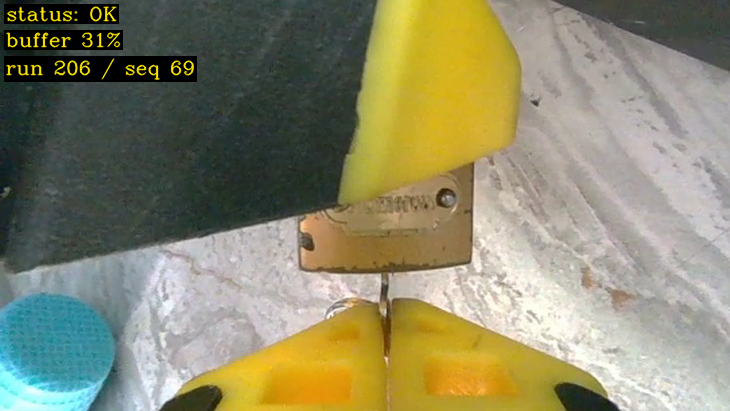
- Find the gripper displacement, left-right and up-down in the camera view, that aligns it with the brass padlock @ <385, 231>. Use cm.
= left 0.1, up 2.1
